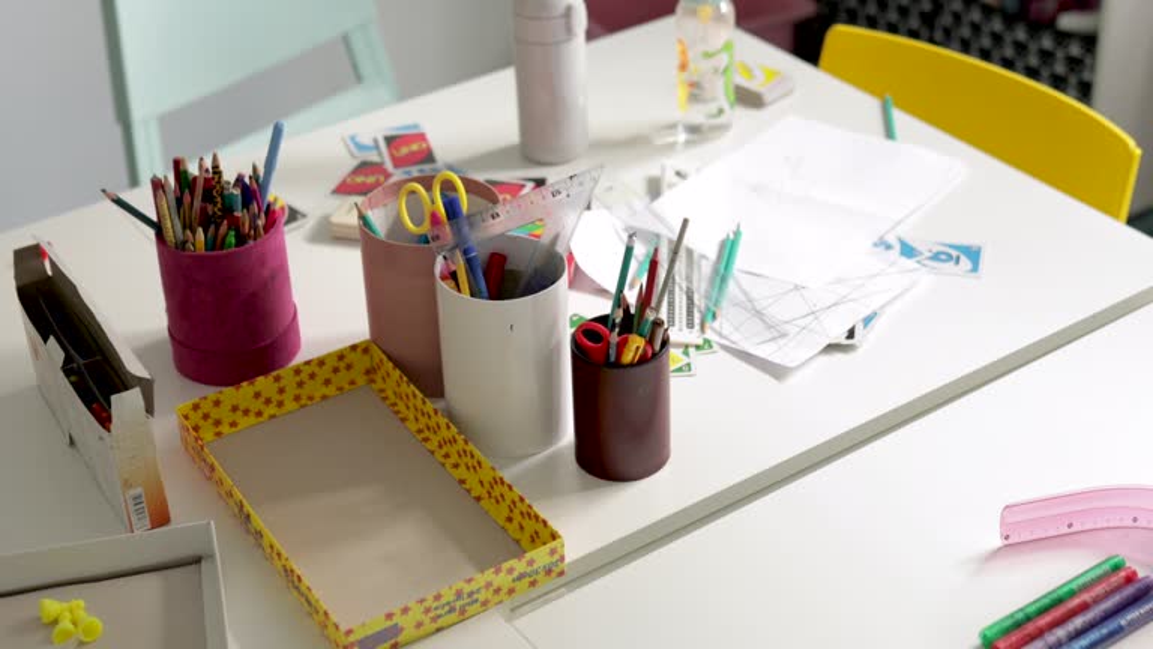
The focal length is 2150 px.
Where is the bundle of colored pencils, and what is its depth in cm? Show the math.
Position in the image: (212, 205)
Opposite edges: (132, 217), (273, 194)
Span in pixels = sqrt((273 - 132)**2 + (217 - 194)**2) = 143 px
Actual span ~ 7.9 cm
Depth = focal length * actual span / span in pixels = 2150 * 7.9 / 143 = 118.8 cm
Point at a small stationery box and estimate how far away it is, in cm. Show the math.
Position in the image: (92, 388)
Opposite edges: (26, 247), (155, 526)
Span in pixels = sqrt((155 - 26)**2 + (526 - 247)**2) = 307 px
Actual span ~ 16.4 cm
Depth = focal length * actual span / span in pixels = 2150 * 16.4 / 307 = 114.9 cm
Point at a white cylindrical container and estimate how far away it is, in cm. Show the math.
Position in the image: (508, 358)
Opposite edges: (508, 236), (509, 455)
Span in pixels = sqrt((509 - 508)**2 + (455 - 236)**2) = 219 px
Actual span ~ 11.6 cm
Depth = focal length * actual span / span in pixels = 2150 * 11.6 / 219 = 113.9 cm
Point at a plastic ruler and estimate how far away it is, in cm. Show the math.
Position in the image: (529, 211)
Opposite edges: (430, 242), (592, 196)
Span in pixels = sqrt((592 - 430)**2 + (242 - 196)**2) = 168 px
Actual span ~ 9.0 cm
Depth = focal length * actual span / span in pixels = 2150 * 9.0 / 168 = 115.2 cm
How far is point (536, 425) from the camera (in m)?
1.162
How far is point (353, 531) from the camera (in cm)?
112.0
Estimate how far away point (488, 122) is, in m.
1.504
